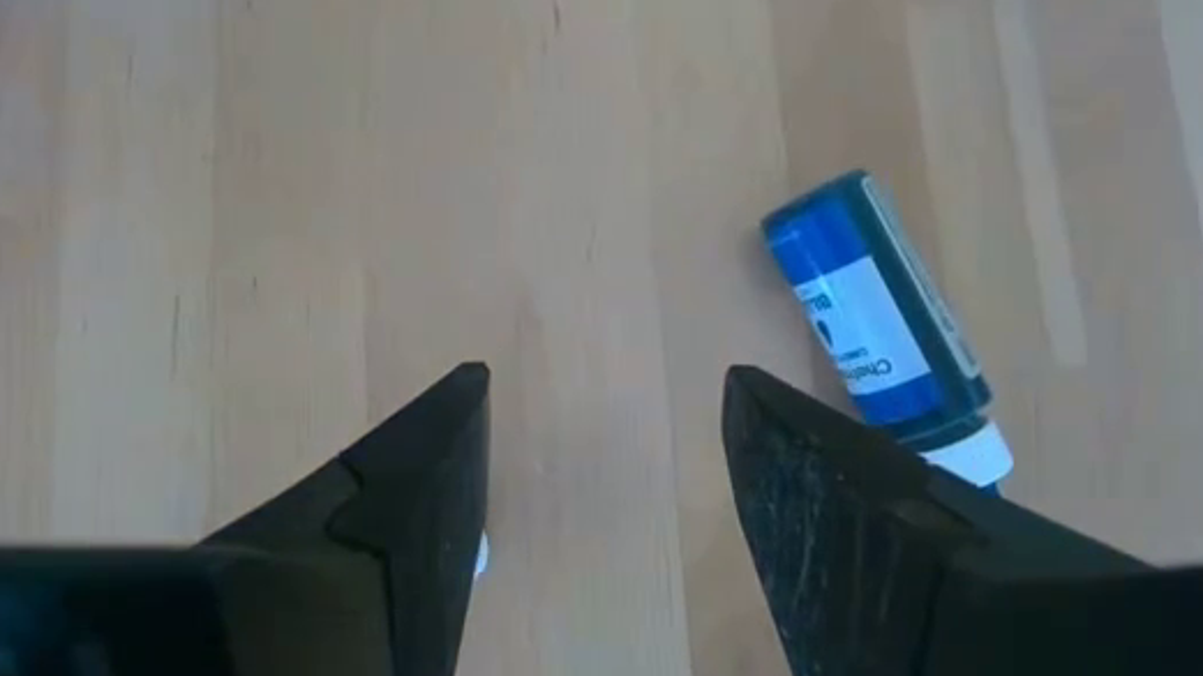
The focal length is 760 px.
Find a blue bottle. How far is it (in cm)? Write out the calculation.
Location: (876, 333)
Edge pixels: (840, 377), (952, 316)
Apparent size = √((952 - 840)² + (377 - 316)²) = 128 px
True size ≈ 3.5 cm
Depth = focal length × true size / apparent size = 760 × 3.5 / 128 = 20.8 cm
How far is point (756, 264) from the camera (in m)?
0.244
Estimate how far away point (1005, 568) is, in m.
0.055
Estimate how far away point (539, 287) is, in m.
0.239
